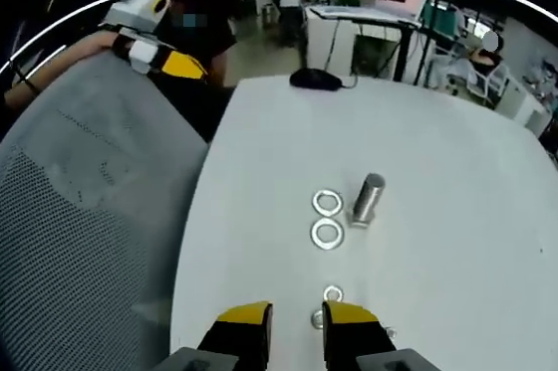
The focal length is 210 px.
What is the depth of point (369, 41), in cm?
145.7
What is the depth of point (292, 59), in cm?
221.6
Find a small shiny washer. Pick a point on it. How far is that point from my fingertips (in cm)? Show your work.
Where the fingertips would meet: at (307, 295), depth ≈ 12.8 cm
Small shiny washer: at (325, 212), depth ≈ 23.5 cm
Forward = object depth - fingertip depth = 23.5 - 12.8 = 10.7 cm
Right of the fingertips ≈ 2.9 cm
Down from the fingertips ≈ -5.2 cm
Total distance = sqrt(forward^2 + right^2 + down^2) = sqrt(10.7^2 + 2.9^2 + (-5.2)^2) = 12.2 cm
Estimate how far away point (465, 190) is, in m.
0.24
